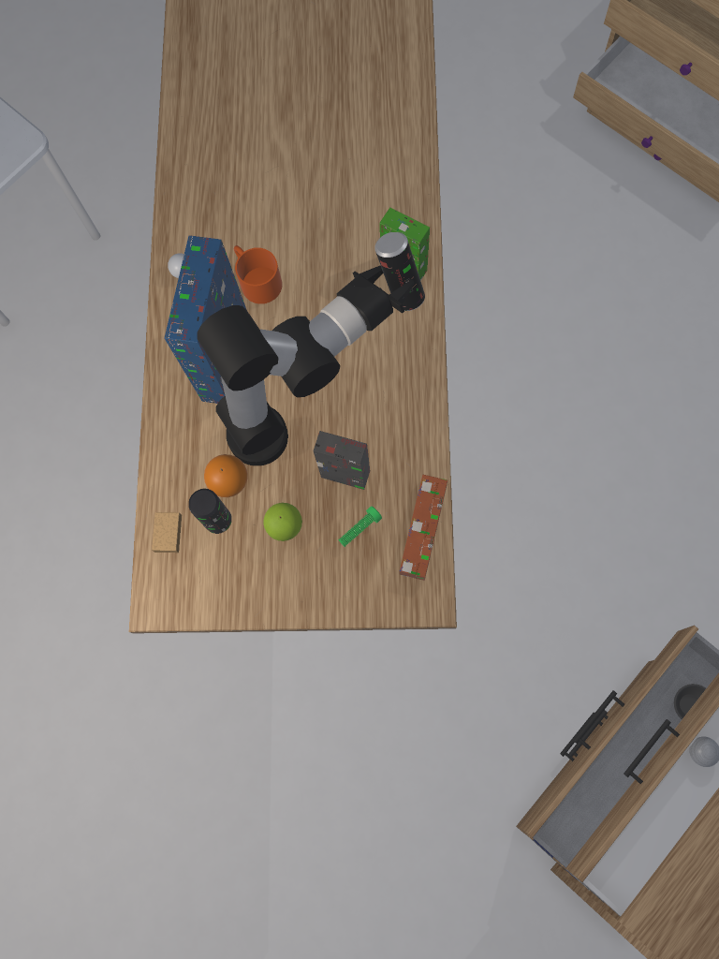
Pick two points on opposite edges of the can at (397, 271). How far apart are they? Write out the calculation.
True span: about 5.2 cm
Edges: (384, 276), (416, 266)
Apparent span = sqrt((416 - 384)^2 + (276 - 266)^2) = 34 px
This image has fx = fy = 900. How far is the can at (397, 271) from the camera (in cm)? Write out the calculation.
Depth = focal length * true span / apparent span = 900 * 5.2 / 34 = 137.6 cm
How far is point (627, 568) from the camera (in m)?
2.433
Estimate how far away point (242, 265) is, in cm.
177.3
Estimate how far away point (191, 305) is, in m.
1.478
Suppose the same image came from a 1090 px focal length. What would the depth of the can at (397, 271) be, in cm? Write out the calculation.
Depth = focal length * true span / apparent span = 1090 * 5.2 / 34 = 166.7 cm
